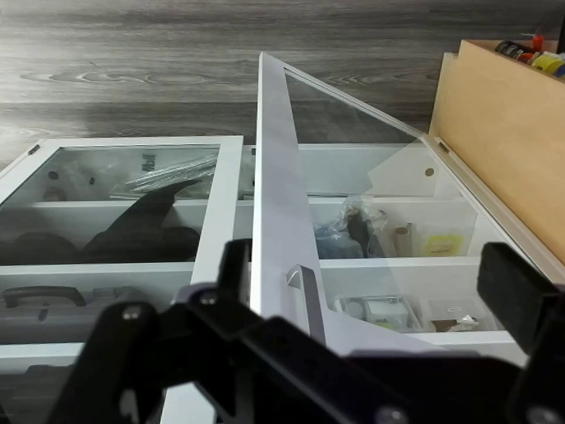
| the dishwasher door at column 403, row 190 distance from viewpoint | dishwasher door not found |
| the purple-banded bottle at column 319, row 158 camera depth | purple-banded bottle not found |
